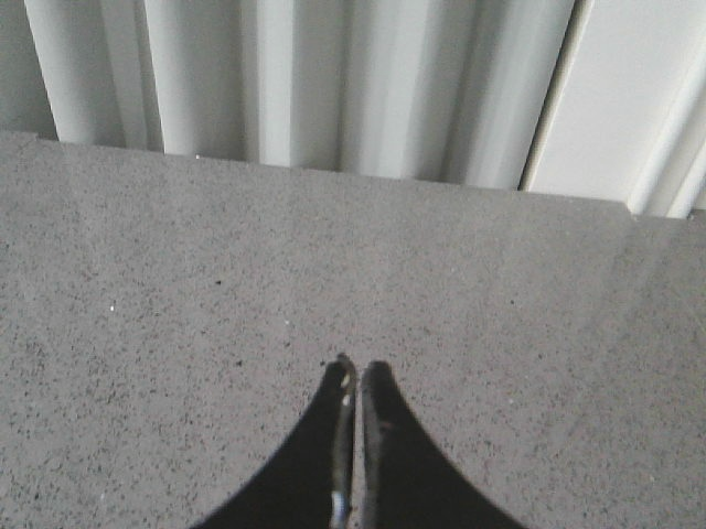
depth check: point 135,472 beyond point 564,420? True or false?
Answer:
False.
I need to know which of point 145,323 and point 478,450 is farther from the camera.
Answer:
Point 145,323.
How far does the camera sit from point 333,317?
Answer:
43.8cm.
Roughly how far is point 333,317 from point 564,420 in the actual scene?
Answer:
18.5cm.
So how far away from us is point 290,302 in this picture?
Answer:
44.8cm.
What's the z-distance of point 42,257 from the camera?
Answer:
46.5cm.
